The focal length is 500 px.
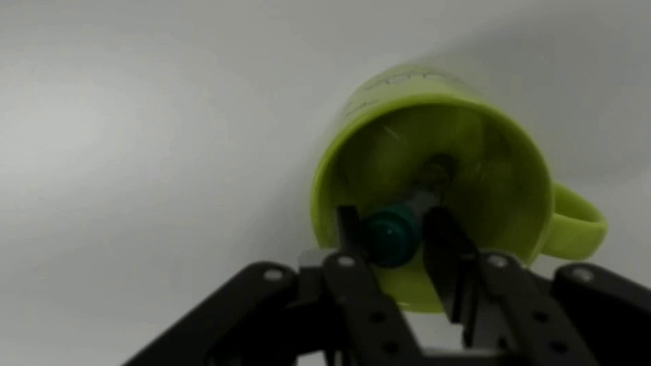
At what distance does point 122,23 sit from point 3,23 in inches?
2.62

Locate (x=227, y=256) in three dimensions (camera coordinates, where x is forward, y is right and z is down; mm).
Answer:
(300, -59, 44)

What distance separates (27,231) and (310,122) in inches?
7.52

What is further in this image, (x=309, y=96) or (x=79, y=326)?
(x=79, y=326)

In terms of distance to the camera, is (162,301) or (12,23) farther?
(162,301)

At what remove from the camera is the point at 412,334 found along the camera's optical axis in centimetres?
9.4

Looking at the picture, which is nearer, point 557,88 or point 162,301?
point 557,88

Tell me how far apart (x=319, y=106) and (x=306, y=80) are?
0.049ft

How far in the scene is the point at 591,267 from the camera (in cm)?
12.5

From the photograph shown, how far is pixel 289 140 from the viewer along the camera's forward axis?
272 millimetres

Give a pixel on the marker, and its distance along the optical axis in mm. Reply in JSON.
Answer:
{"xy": [390, 244], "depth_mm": 168}

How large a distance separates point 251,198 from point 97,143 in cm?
9.3

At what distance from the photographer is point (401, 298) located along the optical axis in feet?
0.572

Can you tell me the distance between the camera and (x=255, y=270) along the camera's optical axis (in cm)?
12.1

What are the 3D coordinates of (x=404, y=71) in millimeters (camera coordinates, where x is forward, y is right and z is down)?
(245, 38, -54)

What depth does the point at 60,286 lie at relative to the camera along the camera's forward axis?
318 millimetres

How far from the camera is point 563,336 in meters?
0.094

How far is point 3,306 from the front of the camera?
32.8 cm
